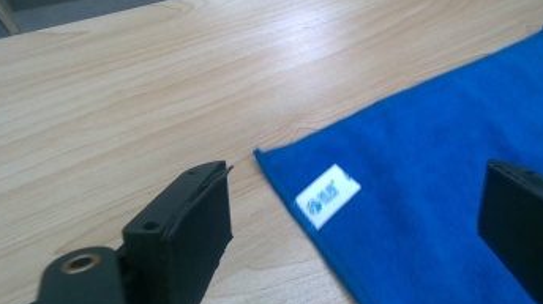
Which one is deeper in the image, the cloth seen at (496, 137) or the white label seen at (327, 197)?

cloth

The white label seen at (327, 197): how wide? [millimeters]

23

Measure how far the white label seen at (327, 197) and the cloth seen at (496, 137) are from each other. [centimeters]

12.7

